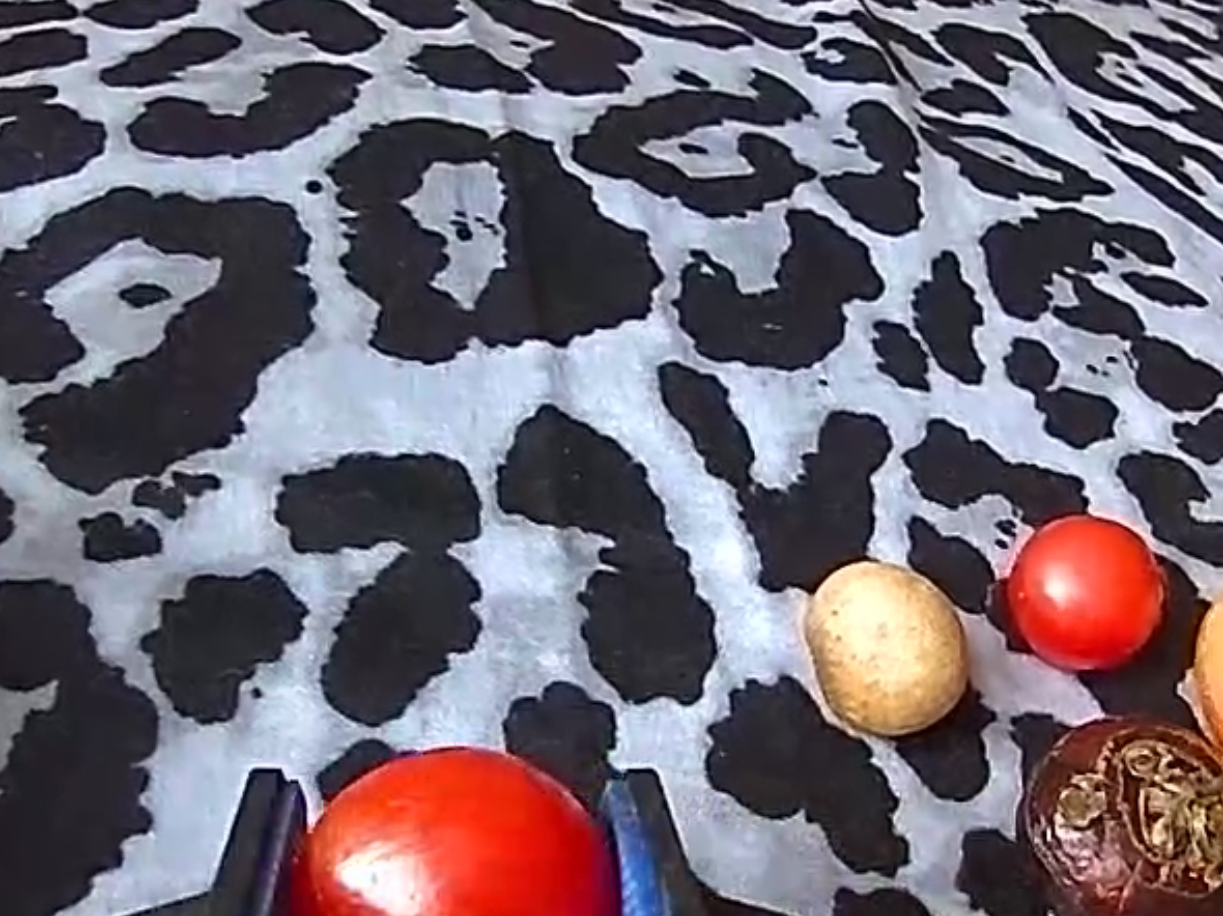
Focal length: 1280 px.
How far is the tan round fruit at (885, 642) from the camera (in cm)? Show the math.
Physical size ≈ 2.8 cm
Opposite edges: (866, 559), (907, 733)
Apparent size = sqrt((907 - 866)^2 + (733 - 559)^2) = 179 px
Depth = focal length * physical size / apparent size = 1280 * 2.8 / 179 = 20.0 cm
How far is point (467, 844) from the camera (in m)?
0.111
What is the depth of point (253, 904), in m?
0.098
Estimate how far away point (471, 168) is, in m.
0.277
